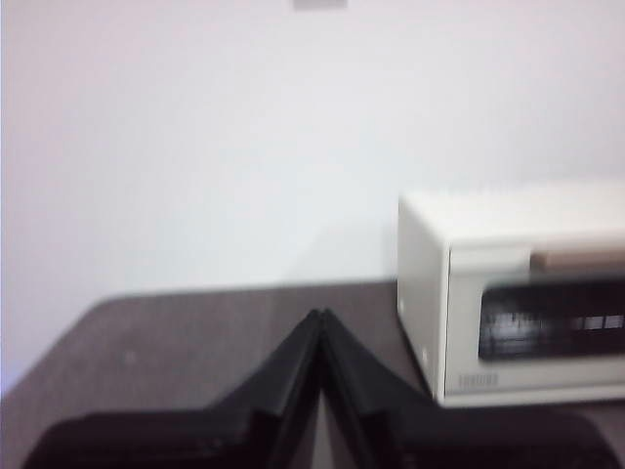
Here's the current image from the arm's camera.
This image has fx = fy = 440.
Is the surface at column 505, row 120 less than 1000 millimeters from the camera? Yes.
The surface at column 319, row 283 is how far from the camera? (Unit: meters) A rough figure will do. 0.81 meters.
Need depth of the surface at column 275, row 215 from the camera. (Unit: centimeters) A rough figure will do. 77 centimeters.
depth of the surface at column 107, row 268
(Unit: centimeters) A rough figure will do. 79 centimeters.
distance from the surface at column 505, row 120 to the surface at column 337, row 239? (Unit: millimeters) 343 millimeters.
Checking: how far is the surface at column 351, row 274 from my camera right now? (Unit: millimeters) 808 millimeters.
